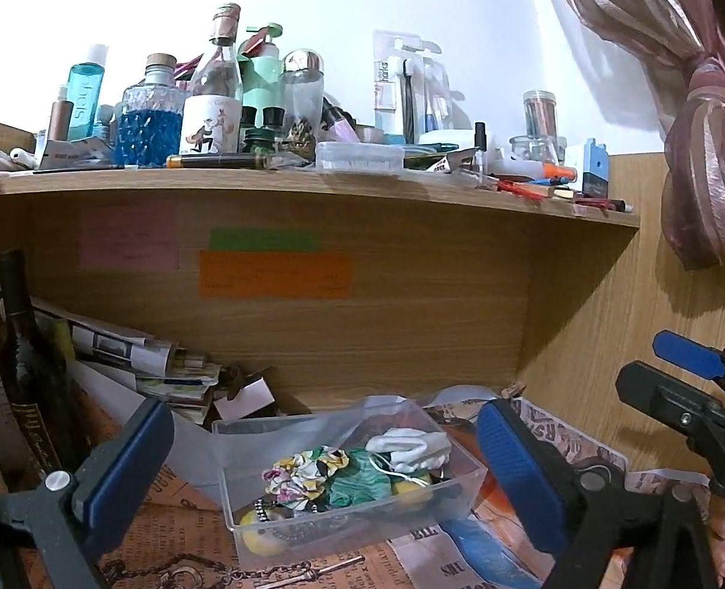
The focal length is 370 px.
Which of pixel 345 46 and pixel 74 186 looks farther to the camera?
pixel 345 46

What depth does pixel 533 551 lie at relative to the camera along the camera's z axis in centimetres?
28.4

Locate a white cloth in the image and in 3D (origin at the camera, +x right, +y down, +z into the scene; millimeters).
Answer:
(410,445), at (52, 153, 355)

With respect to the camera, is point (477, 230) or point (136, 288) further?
point (477, 230)

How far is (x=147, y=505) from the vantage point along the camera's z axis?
296 millimetres

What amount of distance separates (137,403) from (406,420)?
1.096 ft

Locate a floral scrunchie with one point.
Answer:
(305, 466)

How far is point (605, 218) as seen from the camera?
13.70 inches

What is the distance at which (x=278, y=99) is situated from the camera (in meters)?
0.347

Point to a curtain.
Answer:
[718,162]

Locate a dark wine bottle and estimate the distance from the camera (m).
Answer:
[25,367], 0.211 m

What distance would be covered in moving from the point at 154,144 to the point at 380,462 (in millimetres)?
369

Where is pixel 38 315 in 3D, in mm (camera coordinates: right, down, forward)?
(-333, 22, 274)

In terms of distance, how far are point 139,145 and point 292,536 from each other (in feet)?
1.155

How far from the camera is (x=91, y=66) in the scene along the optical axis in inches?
10.33

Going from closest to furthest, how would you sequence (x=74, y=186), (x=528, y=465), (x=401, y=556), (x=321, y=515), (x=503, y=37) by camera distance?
(x=528, y=465)
(x=74, y=186)
(x=321, y=515)
(x=401, y=556)
(x=503, y=37)

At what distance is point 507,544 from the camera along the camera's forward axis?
300mm

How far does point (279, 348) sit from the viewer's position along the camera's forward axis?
50.4 centimetres

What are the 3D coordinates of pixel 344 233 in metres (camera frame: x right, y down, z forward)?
(-0.023, -0.082, 0.495)

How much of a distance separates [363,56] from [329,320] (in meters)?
0.394

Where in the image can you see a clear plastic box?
[438,502]

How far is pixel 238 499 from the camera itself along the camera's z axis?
344mm

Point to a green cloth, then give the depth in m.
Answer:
[365, 484], 0.329 m
